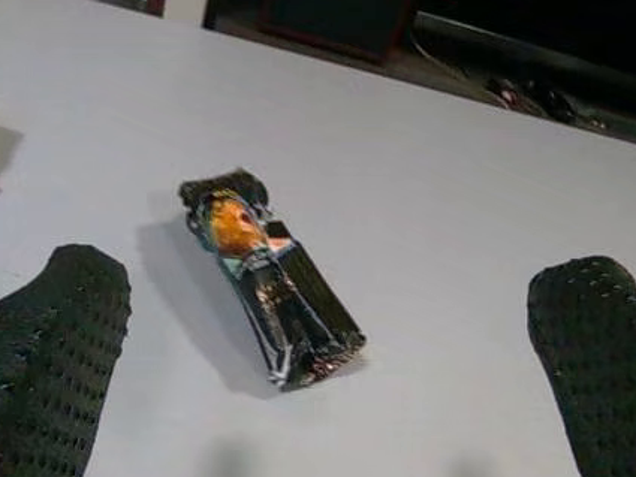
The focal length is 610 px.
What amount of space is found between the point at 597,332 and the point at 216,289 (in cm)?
19.7

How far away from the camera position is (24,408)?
0.07m

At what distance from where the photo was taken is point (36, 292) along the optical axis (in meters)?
0.08

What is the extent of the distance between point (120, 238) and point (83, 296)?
19.9 cm

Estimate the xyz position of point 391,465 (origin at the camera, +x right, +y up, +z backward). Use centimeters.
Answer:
(2.5, -7.7, -21.0)

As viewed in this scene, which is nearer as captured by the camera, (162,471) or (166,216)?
(162,471)

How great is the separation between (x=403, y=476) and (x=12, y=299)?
0.534 ft

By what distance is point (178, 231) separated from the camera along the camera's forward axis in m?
0.29

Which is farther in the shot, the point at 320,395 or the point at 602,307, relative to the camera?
the point at 320,395

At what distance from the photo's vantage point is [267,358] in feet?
0.75

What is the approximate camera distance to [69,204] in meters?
0.28

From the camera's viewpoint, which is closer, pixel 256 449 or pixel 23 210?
pixel 256 449

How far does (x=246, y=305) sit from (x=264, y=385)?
0.03 meters

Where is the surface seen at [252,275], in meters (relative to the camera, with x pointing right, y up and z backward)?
(-0.026, -0.014, -0.236)

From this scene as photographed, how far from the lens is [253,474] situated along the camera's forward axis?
19.2 centimetres

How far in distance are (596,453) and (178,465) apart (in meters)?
0.14

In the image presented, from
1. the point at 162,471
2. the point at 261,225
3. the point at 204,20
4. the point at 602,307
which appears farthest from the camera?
the point at 204,20

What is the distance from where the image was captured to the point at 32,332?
0.237 ft

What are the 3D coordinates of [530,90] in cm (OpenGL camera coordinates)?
(40.9, 28.7, -118.9)

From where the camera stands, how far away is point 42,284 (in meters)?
0.08

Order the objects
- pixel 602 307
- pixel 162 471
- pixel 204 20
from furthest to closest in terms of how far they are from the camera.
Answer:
pixel 204 20
pixel 162 471
pixel 602 307

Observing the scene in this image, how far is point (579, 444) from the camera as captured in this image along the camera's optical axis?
0.09 metres

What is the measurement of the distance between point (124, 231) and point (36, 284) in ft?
0.66
